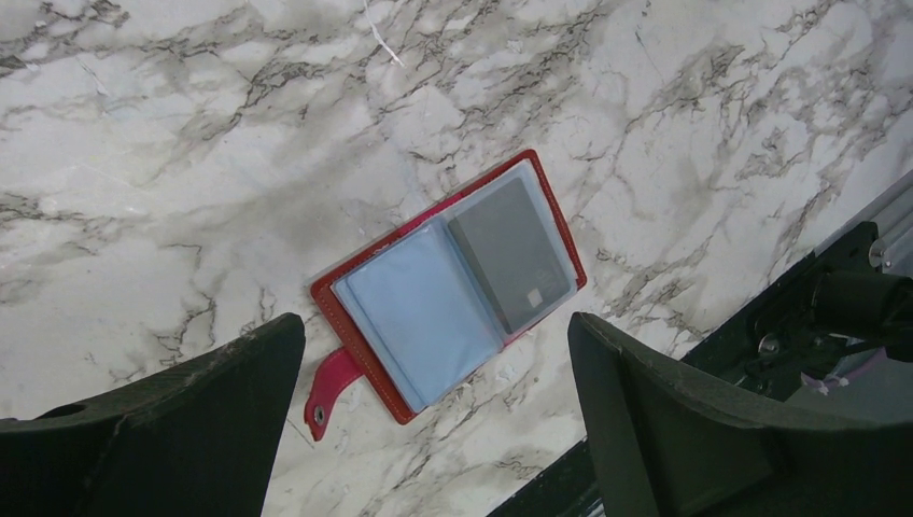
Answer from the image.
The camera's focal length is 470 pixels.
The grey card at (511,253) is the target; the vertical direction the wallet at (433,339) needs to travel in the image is up.
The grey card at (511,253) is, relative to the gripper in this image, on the right.
